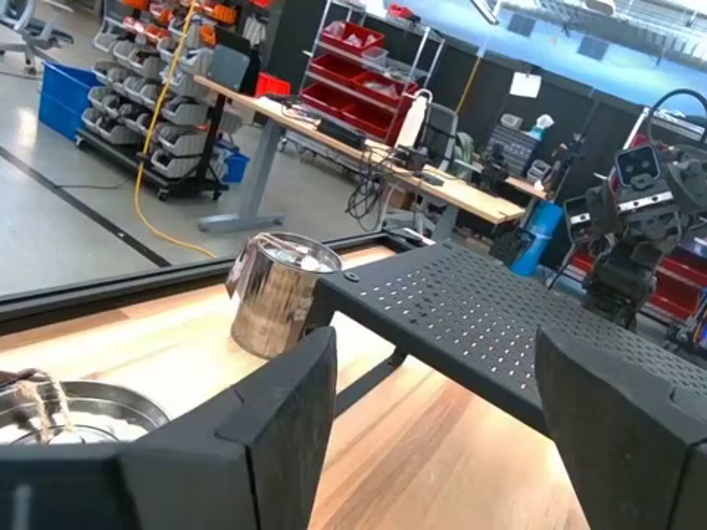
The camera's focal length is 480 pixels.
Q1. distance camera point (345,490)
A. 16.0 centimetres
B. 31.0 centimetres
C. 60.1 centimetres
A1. B

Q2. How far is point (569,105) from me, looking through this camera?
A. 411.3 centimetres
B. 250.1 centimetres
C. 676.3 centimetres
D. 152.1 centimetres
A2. A

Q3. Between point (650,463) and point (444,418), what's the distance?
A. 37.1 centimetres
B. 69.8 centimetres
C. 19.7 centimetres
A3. A

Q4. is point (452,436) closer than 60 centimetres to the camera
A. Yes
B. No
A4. A

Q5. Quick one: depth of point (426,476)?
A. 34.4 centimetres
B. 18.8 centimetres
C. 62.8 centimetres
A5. A

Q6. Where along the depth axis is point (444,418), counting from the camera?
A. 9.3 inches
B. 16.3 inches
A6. B

